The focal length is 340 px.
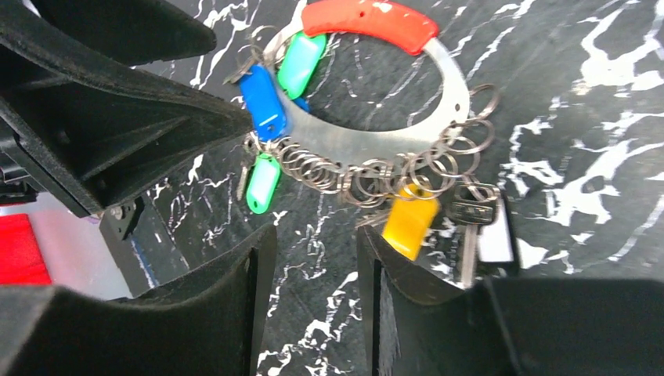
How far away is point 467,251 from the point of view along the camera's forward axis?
0.557 feet

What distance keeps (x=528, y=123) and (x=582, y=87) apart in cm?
2.3

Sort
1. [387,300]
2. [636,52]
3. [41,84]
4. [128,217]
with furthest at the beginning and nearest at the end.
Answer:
1. [128,217]
2. [636,52]
3. [41,84]
4. [387,300]

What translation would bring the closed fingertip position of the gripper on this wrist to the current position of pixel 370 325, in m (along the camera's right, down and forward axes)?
(0.019, 0.022, -0.050)

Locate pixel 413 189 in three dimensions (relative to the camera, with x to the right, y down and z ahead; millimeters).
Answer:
(42, -1, 179)

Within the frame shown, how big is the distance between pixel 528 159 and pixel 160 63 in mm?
308

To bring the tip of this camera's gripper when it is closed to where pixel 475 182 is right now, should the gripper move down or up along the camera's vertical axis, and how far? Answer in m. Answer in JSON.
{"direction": "up", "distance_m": 0.022}

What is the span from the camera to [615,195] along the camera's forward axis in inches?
5.29

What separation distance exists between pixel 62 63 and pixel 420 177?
0.15 m

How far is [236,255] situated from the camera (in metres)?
0.10

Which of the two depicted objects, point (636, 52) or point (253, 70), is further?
point (253, 70)

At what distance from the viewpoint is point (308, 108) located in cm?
21.6

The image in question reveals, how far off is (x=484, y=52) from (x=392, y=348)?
14.2cm

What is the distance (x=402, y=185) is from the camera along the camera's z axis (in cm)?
18.1

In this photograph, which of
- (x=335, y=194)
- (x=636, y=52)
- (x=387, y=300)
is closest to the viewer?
(x=387, y=300)

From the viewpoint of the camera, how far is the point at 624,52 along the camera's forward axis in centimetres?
12.8

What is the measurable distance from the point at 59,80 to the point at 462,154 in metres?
0.16

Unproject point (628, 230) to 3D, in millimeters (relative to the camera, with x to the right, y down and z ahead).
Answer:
(118, 16, 133)

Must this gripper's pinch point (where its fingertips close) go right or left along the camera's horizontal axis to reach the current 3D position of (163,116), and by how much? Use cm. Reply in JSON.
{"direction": "left", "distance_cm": 6.2}

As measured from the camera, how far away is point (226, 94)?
260mm

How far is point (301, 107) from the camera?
21.5cm

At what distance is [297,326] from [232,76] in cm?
18.5

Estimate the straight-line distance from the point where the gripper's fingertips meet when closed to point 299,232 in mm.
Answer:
87

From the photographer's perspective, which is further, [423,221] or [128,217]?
[128,217]

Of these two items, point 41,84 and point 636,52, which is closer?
point 41,84

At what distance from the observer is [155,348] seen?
51mm

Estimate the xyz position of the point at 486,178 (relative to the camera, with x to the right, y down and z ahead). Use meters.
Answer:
(0.073, -0.006, 0.161)
